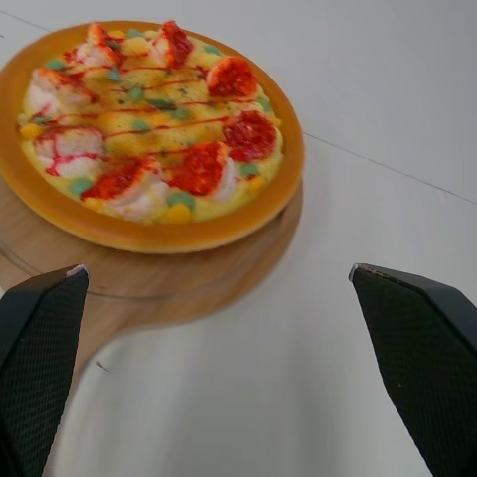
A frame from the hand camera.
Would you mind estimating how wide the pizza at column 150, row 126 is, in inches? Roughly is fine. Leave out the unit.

5

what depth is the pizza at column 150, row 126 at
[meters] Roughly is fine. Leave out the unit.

0.20

